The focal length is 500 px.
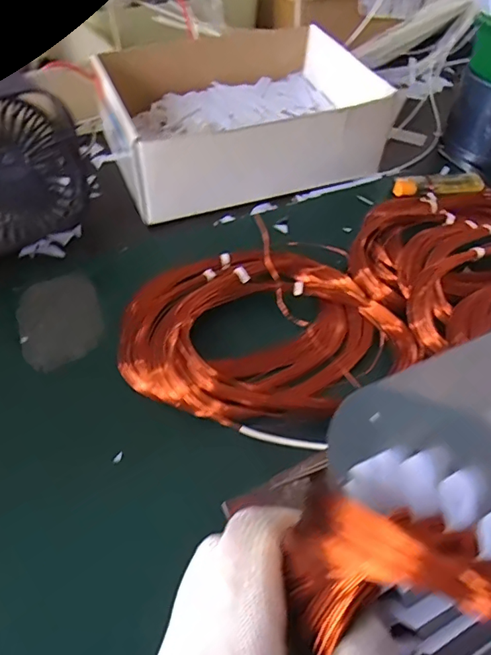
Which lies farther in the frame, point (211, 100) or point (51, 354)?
point (211, 100)

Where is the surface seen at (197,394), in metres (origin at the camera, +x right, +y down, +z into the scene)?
(-0.030, 0.042, 0.311)

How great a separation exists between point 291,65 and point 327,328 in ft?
1.181

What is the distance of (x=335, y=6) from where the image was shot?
64.2cm

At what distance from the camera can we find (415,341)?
0.341 m

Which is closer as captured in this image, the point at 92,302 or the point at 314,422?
the point at 314,422

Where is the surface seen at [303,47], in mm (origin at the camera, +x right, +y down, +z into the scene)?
(63, -306, 546)

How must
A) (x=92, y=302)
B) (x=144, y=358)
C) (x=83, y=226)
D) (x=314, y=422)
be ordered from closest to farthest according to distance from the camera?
1. (x=314, y=422)
2. (x=144, y=358)
3. (x=92, y=302)
4. (x=83, y=226)

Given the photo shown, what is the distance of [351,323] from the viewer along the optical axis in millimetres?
360

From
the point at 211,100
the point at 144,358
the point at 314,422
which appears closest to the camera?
the point at 314,422

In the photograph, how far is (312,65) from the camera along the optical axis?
1.792 feet

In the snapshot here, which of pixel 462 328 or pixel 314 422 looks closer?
pixel 314 422

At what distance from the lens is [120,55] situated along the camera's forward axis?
0.483 meters

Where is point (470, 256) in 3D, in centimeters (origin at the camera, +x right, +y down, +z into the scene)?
(17.5, -5.5, 38.8)

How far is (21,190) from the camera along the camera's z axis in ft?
1.324

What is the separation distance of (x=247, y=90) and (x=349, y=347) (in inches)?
13.03

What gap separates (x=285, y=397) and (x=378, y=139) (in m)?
0.293

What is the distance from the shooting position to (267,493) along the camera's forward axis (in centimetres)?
25.7

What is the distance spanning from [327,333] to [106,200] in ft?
0.809

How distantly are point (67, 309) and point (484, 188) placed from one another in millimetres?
395

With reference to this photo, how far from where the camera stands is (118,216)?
1.464ft

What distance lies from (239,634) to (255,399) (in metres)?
0.167

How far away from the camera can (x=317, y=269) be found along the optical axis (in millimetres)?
383
